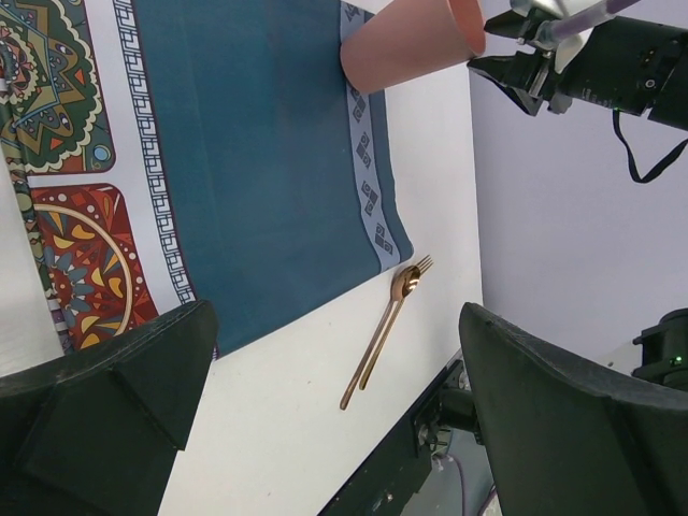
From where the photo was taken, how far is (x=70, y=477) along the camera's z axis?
0.249 ft

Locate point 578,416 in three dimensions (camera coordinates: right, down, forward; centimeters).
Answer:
(4.0, 2.7, 7.2)

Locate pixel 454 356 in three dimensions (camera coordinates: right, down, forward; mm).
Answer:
(185, 165, 737)

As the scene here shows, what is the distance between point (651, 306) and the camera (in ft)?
2.371

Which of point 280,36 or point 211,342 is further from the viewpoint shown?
point 280,36

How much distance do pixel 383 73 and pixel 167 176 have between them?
0.790ft

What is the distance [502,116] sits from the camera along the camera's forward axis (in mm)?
785

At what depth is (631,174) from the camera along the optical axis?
2.115 feet

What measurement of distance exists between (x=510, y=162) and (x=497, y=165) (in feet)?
0.080

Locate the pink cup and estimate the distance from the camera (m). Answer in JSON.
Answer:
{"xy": [409, 43], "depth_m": 0.378}

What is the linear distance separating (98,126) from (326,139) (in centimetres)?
22.3

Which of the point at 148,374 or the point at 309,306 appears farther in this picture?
the point at 309,306

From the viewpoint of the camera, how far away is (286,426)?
1.293 feet

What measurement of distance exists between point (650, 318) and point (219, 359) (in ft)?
2.449

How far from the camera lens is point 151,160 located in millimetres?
275

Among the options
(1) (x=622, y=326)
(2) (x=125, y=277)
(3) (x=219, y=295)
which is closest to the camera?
(2) (x=125, y=277)

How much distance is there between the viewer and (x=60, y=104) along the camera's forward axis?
22.9 cm

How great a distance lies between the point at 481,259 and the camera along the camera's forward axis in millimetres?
884
